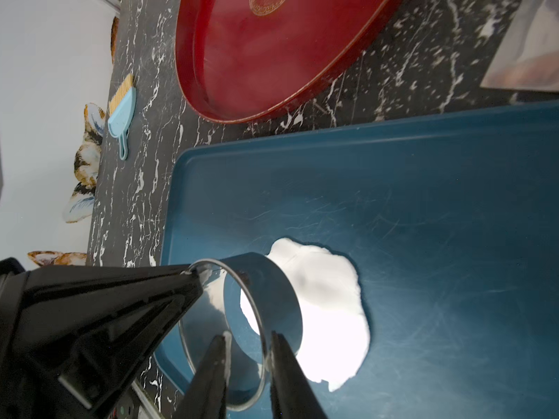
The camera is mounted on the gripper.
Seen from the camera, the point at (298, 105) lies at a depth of 22.2 centimetres.
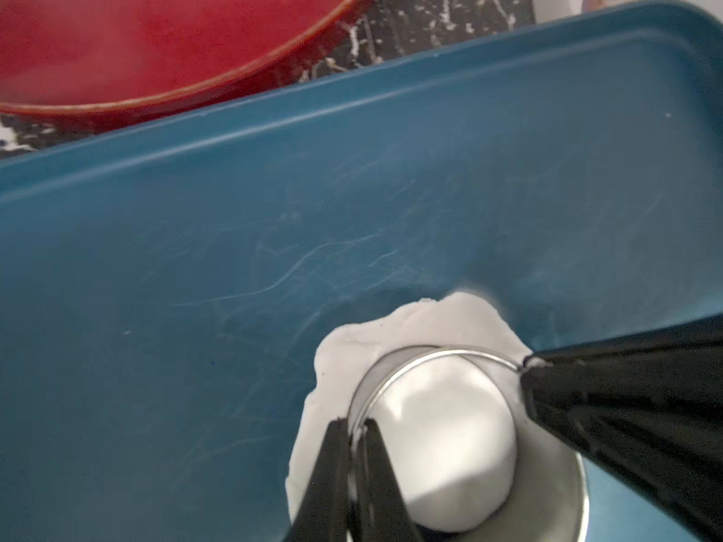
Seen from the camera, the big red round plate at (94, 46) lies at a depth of 12.9 centimetres.
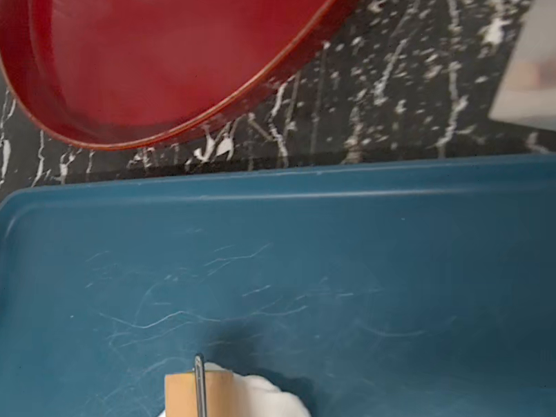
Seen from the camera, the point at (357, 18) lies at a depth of 23.1 centimetres.
